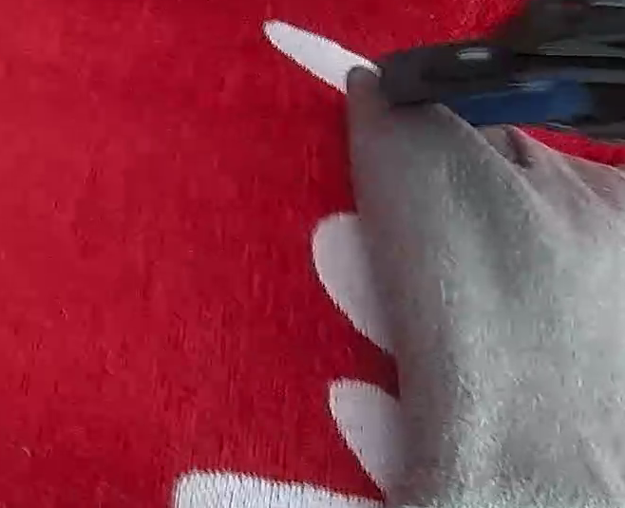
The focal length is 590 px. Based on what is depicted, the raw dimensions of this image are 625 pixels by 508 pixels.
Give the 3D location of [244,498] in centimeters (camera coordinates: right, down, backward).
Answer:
(-1.7, 6.3, -14.2)

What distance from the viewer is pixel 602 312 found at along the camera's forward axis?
0.236 m

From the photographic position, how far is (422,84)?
0.637 feet

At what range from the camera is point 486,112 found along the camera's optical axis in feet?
0.635

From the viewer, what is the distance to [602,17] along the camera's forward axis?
0.158 meters

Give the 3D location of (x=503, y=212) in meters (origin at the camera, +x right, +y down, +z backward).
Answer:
(0.071, -0.018, -0.210)

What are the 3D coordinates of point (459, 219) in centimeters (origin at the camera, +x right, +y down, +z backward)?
(5.2, -1.4, -20.5)

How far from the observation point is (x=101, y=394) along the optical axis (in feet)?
0.457

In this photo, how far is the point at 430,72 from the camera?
19.2cm

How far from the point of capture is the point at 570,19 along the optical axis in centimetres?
16.4

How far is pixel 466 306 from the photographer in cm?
19.3

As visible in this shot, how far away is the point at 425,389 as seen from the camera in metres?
0.176

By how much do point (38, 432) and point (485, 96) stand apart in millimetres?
169
